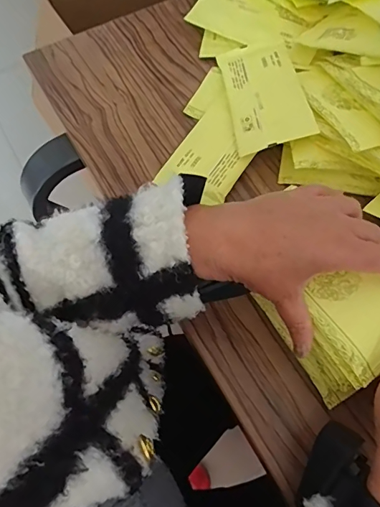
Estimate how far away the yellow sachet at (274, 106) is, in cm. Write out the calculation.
Opposite edges: (250, 46), (279, 144)
Actual size: about 11.9 cm
Size in the image = sqrt((279 - 250)^2 + (144 - 46)^2) = 102 px
Focal length: about 410 px
Distance = focal length * actual size / size in the image = 410 * 11.9 / 102 = 47.8 cm
